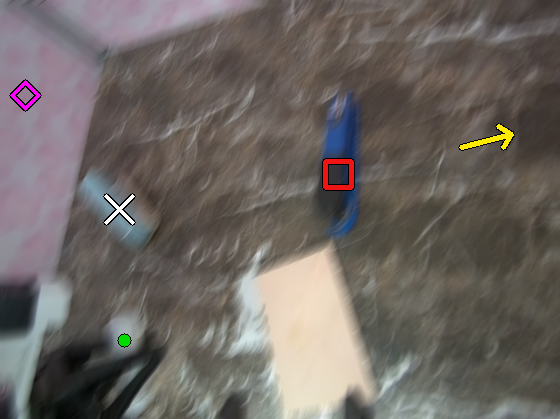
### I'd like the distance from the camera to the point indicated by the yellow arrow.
About 0.278 m

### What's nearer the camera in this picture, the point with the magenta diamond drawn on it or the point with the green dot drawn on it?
The point with the green dot drawn on it

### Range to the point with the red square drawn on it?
About 0.293 m

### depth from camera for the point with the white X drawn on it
About 0.452 m

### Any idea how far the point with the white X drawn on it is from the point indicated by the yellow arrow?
About 0.517 m

